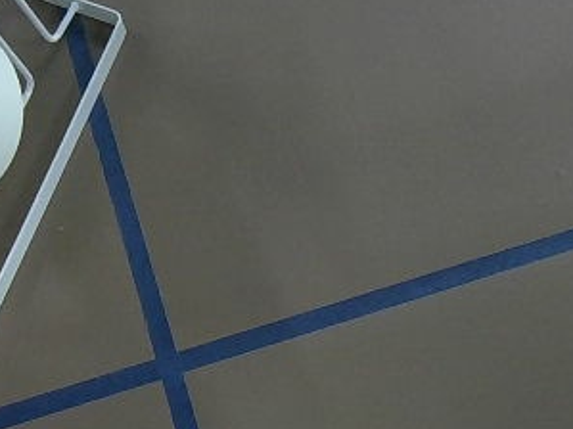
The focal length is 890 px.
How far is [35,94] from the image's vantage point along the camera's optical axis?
443 millimetres

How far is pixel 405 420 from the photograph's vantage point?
39.5cm

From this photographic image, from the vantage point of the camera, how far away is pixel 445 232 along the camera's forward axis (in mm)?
423

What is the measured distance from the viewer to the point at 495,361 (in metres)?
0.404

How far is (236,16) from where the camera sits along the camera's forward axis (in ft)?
1.500

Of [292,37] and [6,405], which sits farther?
[292,37]

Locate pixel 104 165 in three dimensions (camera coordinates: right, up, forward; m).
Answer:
(-0.088, 0.023, 0.432)

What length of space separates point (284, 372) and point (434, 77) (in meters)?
0.165

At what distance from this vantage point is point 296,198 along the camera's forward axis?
42.8 centimetres

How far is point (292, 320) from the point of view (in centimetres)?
40.9

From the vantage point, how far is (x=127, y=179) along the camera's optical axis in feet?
1.411

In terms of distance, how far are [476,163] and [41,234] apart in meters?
0.211

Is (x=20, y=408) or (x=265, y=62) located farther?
(x=265, y=62)

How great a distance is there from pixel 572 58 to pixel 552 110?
0.031 m

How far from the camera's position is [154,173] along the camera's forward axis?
1.413ft

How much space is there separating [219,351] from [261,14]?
173mm

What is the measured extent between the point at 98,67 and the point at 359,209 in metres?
0.147

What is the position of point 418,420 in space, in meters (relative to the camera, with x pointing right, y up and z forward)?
(0.059, -0.092, 0.395)

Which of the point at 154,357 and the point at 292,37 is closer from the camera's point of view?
the point at 154,357

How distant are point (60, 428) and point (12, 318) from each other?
0.182 ft

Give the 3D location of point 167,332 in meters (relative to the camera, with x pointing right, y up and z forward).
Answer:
(-0.055, -0.054, 0.407)
